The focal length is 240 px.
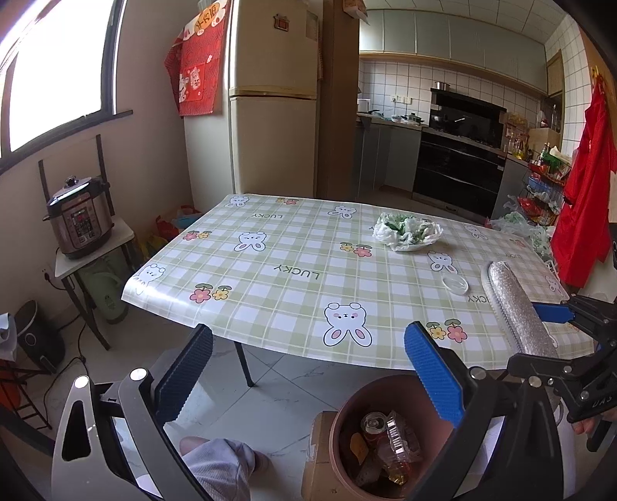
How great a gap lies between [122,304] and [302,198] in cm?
97.1

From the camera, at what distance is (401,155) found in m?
2.123

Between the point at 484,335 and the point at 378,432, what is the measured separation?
274mm

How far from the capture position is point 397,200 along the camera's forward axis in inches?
86.98

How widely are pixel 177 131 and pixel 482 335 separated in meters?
1.502

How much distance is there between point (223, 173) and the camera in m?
0.867

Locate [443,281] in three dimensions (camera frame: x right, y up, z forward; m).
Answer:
(0.293, -0.055, 0.450)

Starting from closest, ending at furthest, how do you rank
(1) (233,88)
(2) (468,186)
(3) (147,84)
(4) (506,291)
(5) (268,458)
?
(4) (506,291) < (5) (268,458) < (1) (233,88) < (3) (147,84) < (2) (468,186)

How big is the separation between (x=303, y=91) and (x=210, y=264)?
33.50 inches

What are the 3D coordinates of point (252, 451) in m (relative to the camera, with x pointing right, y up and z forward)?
(-0.149, -0.530, 0.470)

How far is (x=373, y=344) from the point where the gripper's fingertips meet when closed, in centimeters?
24.5

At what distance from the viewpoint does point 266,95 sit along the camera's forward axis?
0.733 metres

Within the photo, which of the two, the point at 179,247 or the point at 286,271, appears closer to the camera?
the point at 286,271

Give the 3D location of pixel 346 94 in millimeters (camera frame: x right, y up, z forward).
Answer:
(207, 852, 1034)

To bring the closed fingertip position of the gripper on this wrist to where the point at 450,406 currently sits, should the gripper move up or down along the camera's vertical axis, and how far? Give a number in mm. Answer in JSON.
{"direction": "down", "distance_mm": 20}

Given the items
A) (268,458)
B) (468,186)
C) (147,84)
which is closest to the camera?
(268,458)

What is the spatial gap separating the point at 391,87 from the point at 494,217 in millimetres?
1905

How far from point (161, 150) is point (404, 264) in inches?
49.85

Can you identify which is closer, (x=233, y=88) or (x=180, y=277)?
(x=180, y=277)

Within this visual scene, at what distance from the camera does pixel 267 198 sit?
81.0 cm

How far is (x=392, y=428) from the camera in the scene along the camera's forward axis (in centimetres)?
32.9

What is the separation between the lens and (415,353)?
9.6 cm

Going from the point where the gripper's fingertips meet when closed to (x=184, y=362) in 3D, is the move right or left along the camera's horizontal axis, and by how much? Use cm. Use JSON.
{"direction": "left", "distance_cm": 4.9}

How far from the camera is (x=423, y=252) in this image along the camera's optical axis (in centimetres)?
54.7

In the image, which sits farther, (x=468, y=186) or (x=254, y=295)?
(x=468, y=186)

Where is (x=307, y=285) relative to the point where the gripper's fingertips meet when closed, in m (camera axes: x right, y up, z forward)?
(0.002, -0.020, 0.311)

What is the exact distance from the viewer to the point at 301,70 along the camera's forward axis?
0.786m
